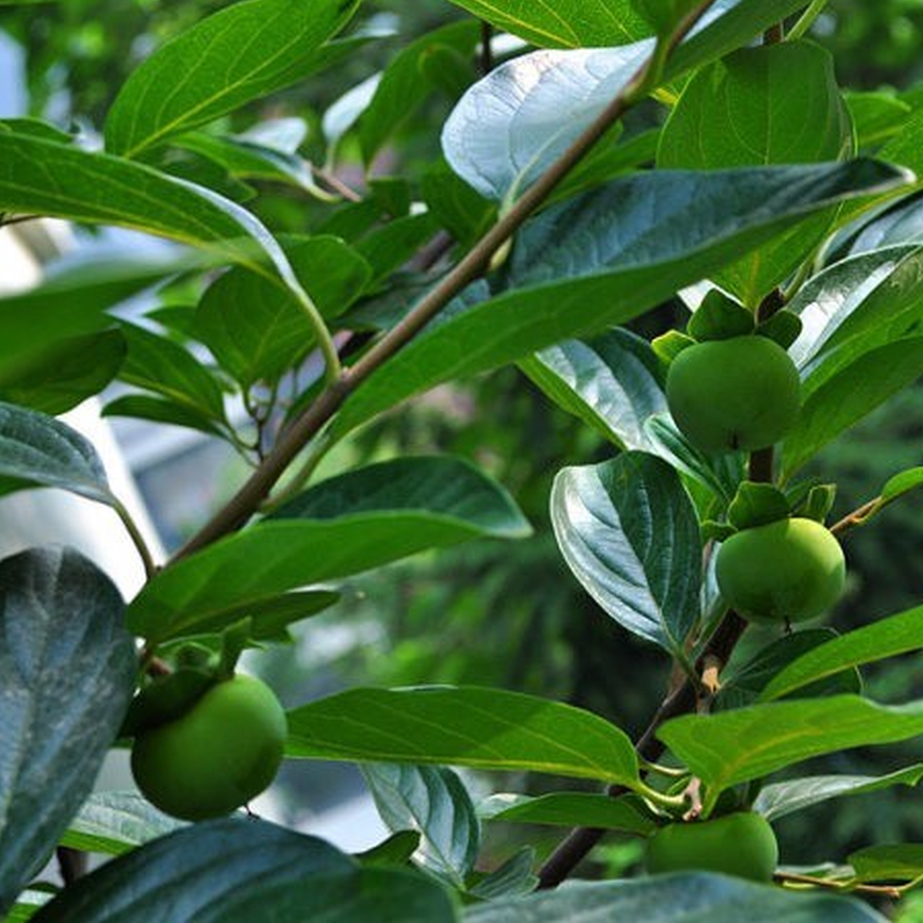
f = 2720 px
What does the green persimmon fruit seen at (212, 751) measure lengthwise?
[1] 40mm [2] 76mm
[1]
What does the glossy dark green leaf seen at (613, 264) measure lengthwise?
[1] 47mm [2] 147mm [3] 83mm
[2]
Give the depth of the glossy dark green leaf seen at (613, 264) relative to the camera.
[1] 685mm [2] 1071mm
[1]
